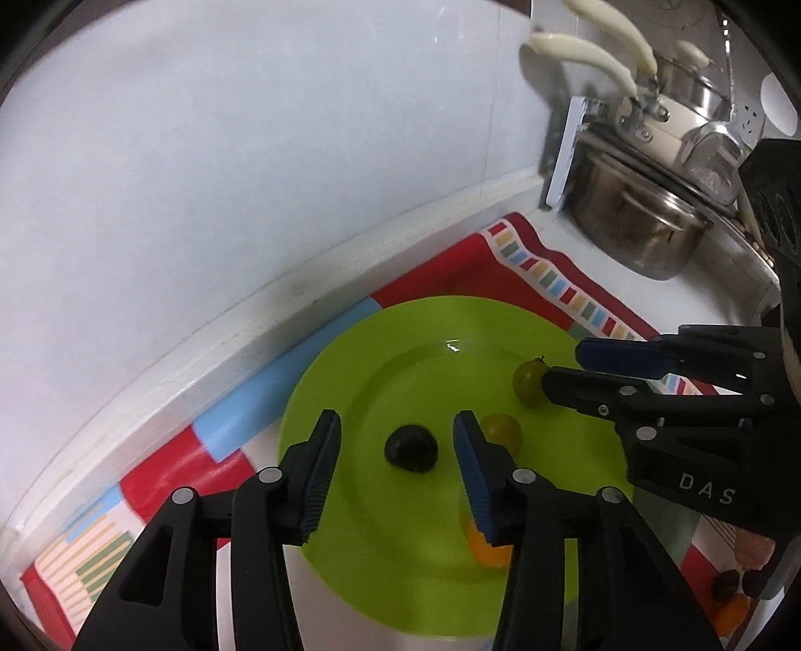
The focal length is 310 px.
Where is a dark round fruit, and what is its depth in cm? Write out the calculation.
Location: (410, 448)
Edge pixels: (387, 438), (437, 456)
Span in the image = √((437 − 387)² + (456 − 438)²) = 53 px
Physical span ≈ 2.8 cm
Distance from the camera = focal length × physical span / span in the image = 310 × 2.8 / 53 = 16.4 cm
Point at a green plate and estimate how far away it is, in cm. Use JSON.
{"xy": [388, 548], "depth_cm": 13.3}
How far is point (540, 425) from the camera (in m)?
0.175
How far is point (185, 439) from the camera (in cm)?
15.8
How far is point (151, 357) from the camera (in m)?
0.138
